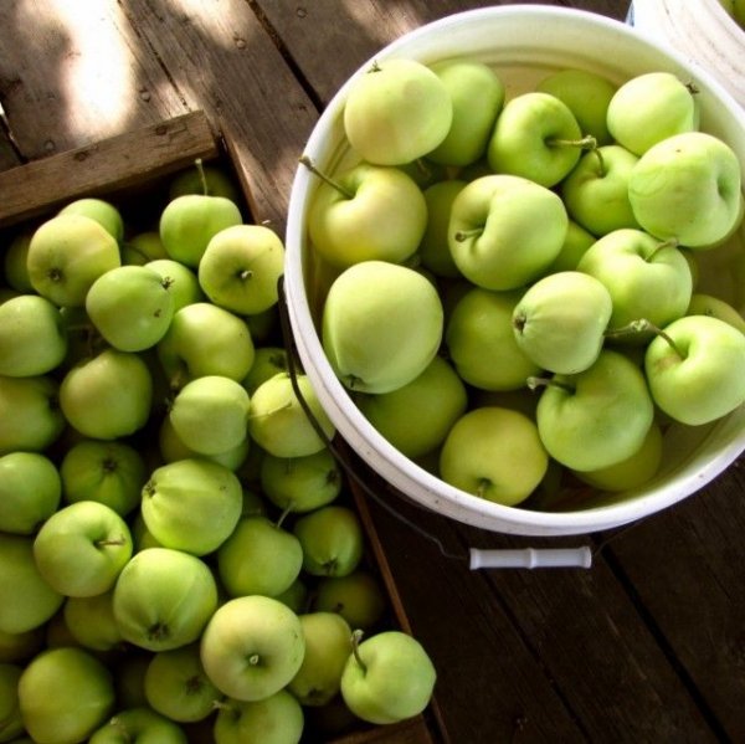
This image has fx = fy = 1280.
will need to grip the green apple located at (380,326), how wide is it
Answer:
7.7 cm
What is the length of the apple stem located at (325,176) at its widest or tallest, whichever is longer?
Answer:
4.0 cm
